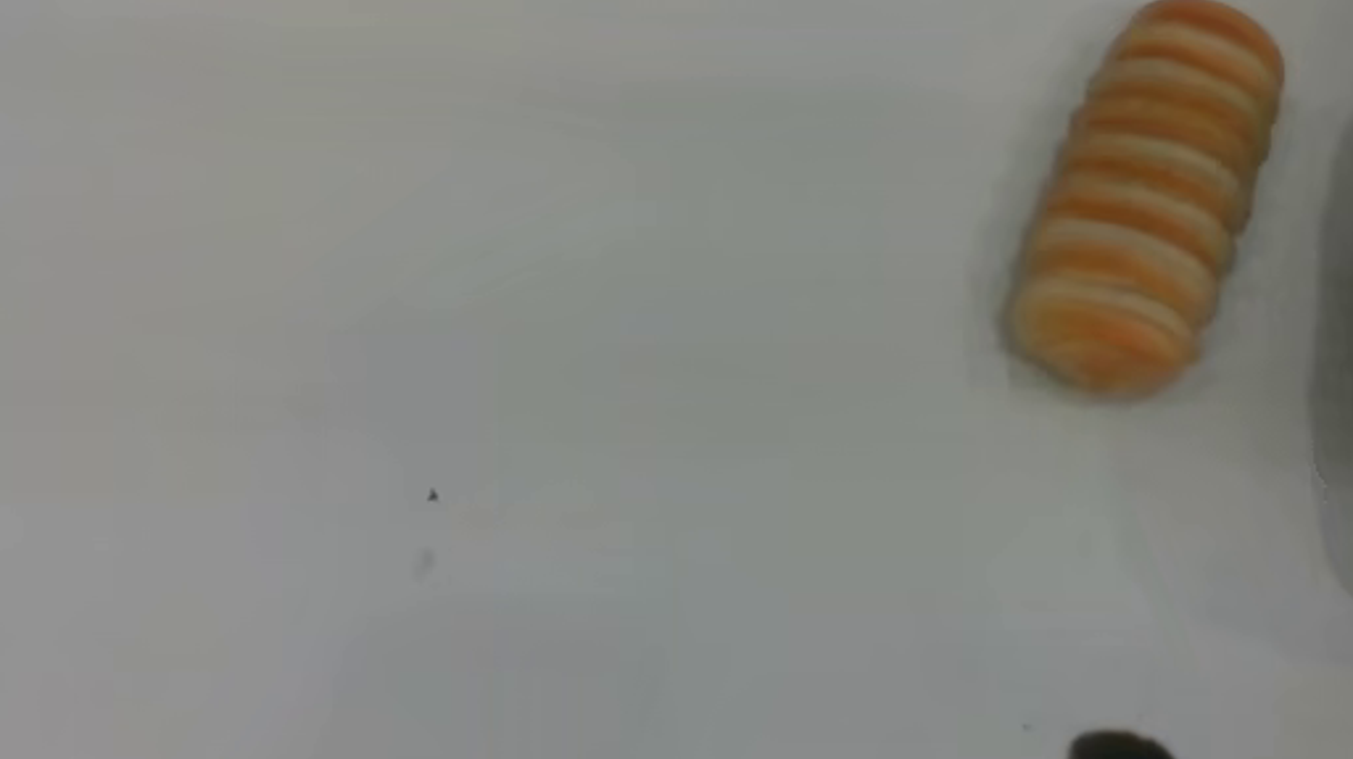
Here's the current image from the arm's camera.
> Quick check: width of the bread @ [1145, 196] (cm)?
approximately 6.4 centimetres
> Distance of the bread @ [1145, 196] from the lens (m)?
approximately 0.508 metres
